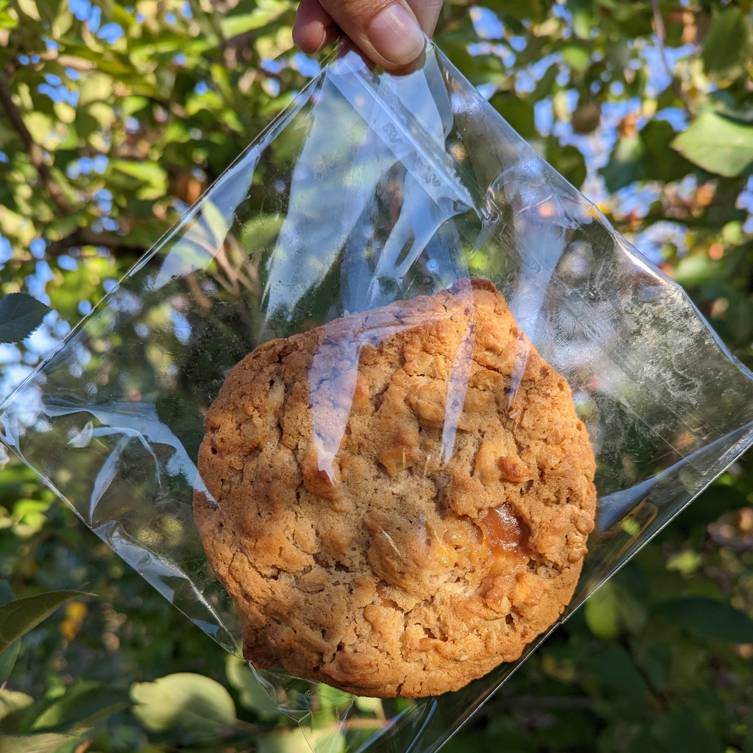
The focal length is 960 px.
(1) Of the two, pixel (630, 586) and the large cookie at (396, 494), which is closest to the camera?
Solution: the large cookie at (396, 494)
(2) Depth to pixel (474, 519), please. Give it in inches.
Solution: 8.9 inches
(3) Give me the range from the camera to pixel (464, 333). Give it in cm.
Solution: 23.1 centimeters
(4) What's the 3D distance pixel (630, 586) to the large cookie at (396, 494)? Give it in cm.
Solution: 12.5 centimeters
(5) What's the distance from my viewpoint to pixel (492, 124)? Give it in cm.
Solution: 25.4 centimeters
